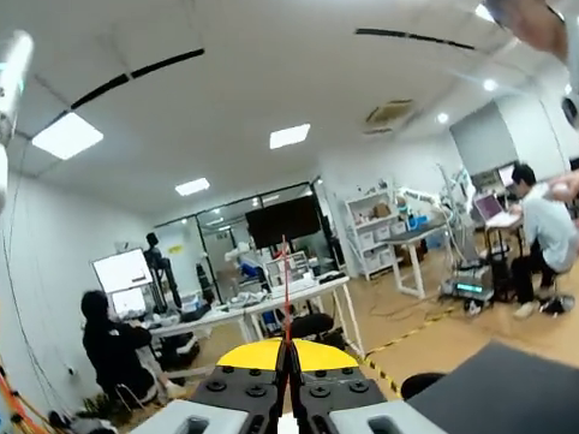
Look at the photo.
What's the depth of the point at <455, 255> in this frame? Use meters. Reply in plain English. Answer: It's 3.47 m away.
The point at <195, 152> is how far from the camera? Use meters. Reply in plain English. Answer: About 3.25 m from the camera.
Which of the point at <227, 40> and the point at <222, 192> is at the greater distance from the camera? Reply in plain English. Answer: The point at <222, 192>, by depth.
